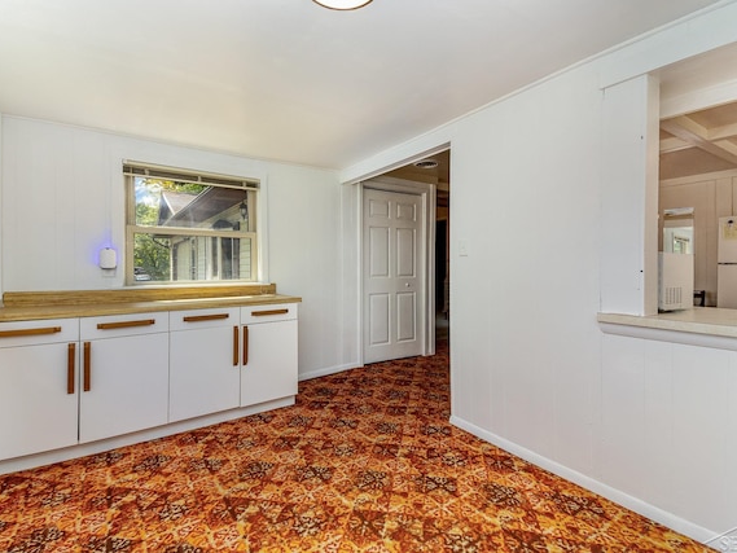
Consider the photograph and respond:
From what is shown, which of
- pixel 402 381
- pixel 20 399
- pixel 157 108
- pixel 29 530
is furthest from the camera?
pixel 402 381

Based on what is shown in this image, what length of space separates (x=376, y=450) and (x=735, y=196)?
15.7 feet

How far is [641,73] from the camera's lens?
67.1 inches

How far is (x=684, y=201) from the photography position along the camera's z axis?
4512mm

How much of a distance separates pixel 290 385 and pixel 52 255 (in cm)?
201

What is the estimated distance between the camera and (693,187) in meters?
4.40

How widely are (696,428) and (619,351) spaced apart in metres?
0.40

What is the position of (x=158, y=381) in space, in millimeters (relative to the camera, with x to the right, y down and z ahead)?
(-1435, 718, 2481)

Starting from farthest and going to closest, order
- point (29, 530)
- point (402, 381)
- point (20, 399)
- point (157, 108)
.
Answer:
point (402, 381), point (157, 108), point (20, 399), point (29, 530)

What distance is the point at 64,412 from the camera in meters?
2.16

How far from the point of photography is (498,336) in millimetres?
2366

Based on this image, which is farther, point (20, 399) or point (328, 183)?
point (328, 183)

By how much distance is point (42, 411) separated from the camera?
2.10 m

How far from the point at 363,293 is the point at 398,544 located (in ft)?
9.50

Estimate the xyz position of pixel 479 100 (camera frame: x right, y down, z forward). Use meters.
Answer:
(0.71, -1.12, 2.34)

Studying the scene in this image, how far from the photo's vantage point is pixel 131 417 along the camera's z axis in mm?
2378

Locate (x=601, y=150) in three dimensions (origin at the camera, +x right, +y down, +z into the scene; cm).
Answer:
(117, -63, 186)

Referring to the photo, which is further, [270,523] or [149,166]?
[149,166]

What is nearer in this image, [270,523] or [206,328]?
[270,523]

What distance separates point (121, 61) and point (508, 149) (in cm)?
222

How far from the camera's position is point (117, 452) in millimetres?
2326

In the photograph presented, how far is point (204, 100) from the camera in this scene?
2307 mm

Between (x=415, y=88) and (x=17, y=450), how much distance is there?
3084mm
